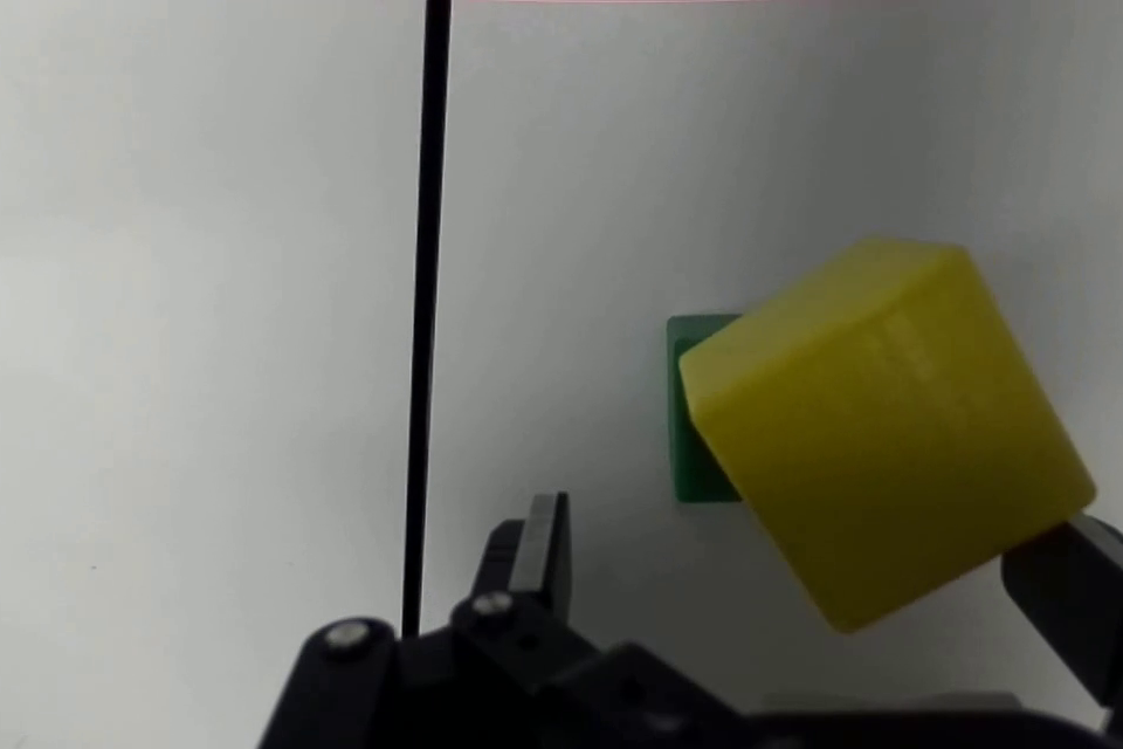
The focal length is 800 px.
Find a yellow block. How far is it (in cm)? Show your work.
Location: (874, 417)
Edge pixels: (744, 500), (1019, 350)
Size in pixels = sqrt((1019 - 744)^2 + (500 - 350)^2) = 313 px
Actual size: about 5.1 cm
Depth = focal length * actual size / size in pixels = 800 * 5.1 / 313 = 13.0 cm
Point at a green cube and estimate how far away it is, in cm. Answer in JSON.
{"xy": [702, 487], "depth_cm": 23.8}
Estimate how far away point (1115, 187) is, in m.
0.258
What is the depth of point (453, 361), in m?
0.281
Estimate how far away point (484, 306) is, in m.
0.275
